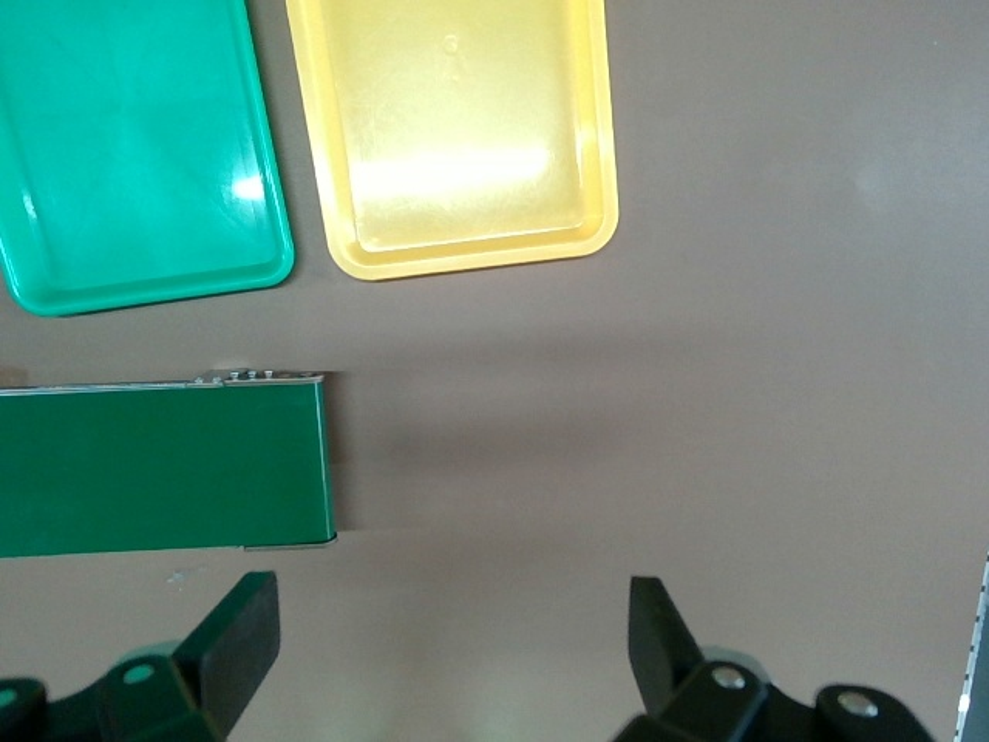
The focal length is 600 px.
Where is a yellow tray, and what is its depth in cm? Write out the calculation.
Position in the image: (455, 133)
Edges: (311, 142), (610, 121)
Apparent size = sqrt((610 - 311)^2 + (142 - 121)^2) = 300 px
True size ≈ 26.1 cm
Distance from the camera = focal length * true size / apparent size = 600 * 26.1 / 300 = 52.2 cm
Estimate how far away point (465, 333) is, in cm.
58.3
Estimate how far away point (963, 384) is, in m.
0.629
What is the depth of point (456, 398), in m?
0.596
